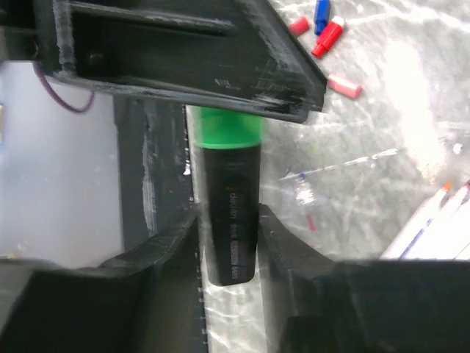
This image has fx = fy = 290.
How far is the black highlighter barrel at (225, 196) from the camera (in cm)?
11.9
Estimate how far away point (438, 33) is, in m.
0.241
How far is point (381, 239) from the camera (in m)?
0.238
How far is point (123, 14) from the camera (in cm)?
8.9
